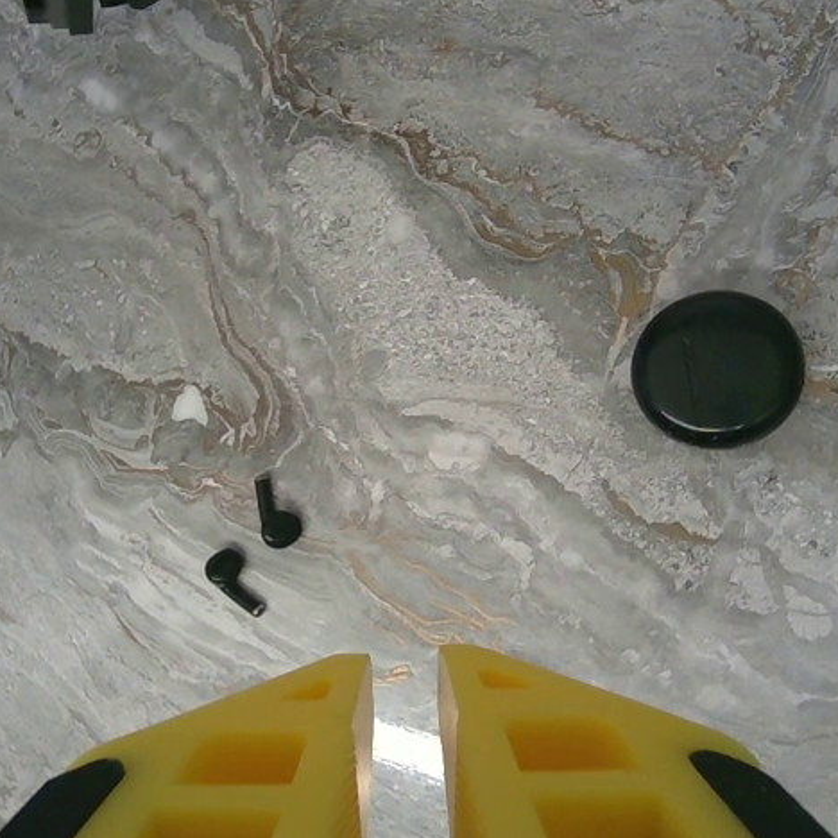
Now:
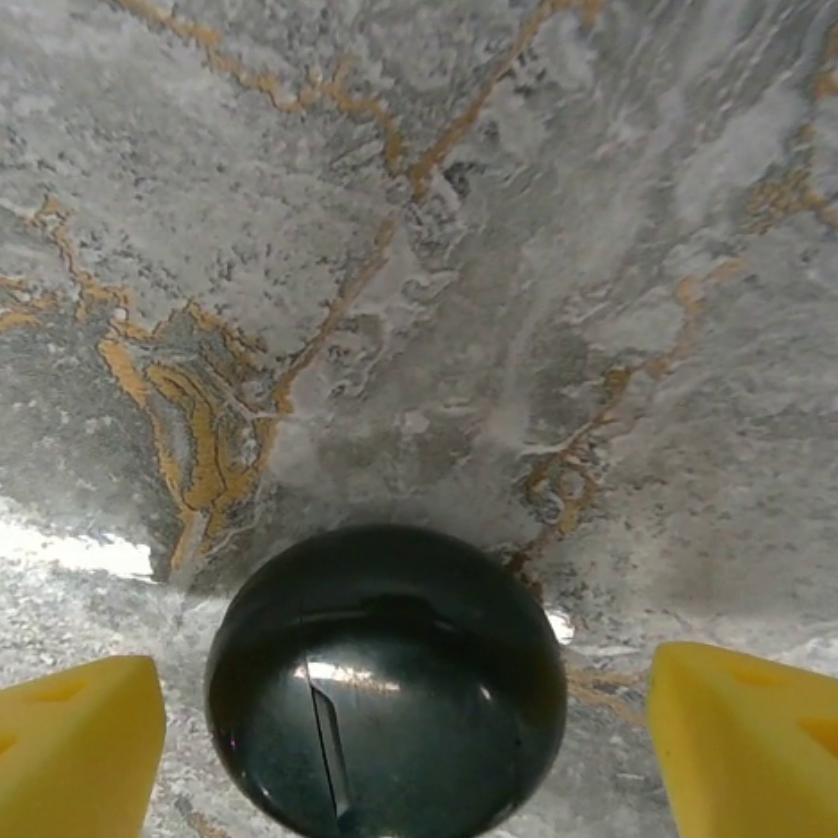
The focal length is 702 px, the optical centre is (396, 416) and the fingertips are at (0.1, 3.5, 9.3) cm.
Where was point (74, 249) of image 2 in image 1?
[583, 217]
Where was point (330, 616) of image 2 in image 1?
[689, 315]
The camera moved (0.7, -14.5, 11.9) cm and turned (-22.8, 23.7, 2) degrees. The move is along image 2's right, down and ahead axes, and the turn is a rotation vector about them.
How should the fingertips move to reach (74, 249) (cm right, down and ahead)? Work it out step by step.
Same point in image 1: (583, 217)
Lens distortion: small
With the camera's turn undone = (583, 217) rotated by (22.8, -23.7, -2) degrees = (278, -141)
Shift in y = -141 − 249 = -390 px
Pixels from centre = -141 − 416 = -557 px
Depth = (focal length × move down − pixels from centre × move ahead) ÷ shift = (702 × (-14.5) − (-557) × 11.9) ÷ (-390) = (-10179 − (-6628.3)) ÷ (-390) = -3550.7 ÷ (-390) = 9.1 cm
Right of the camera = (x − centre x) × depth ÷ focal length = (74 − 396) × 9.1 ÷ 702 = -4.2 cm
Down from the camera = (y − centre y) × depth ÷ focal length = (249 − 416) × 9.1 ÷ 702 = -2.2 cm
From the fingertips = (right, down, depth) − fingertips = (-4.2, -2.2, 9.1) − (0.1, 3.5, 9.3) = (-4.3, -5.7, -0.2) cm
Between the fingers? no
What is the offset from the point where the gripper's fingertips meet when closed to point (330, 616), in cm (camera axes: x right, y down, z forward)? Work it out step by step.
Same point in image 1: (689, 315)
Lens distortion: small
With the camera's turn undone = (689, 315) rotated by (22.8, -23.7, -2) degrees = (389, 8)
Shift in y = 8 − 616 = -608 px
Pixels from centre = 8 − 416 = -408 px
Depth = (focal length × move down − pixels from centre × move ahead) ÷ shift = (702 × (-14.5) − (-408) × 11.9) ÷ (-608) = (-10179 − (-4855.2)) ÷ (-608) = -5323.8 ÷ (-608) = 8.8 cm
Right of the camera = (x − centre x) × depth ÷ focal length = (330 − 396) × 8.8 ÷ 702 = -0.8 cm
Down from the camera = (y − centre y) × depth ÷ focal length = (616 − 416) × 8.8 ÷ 702 = 2.5 cm
From the fingertips = (right, down, depth) − fingertips = (-0.8, 2.5, 8.8) − (0.1, 3.5, 9.3) = (-0.9, -1.0, -0.5) cm
Between the fingers? maybe
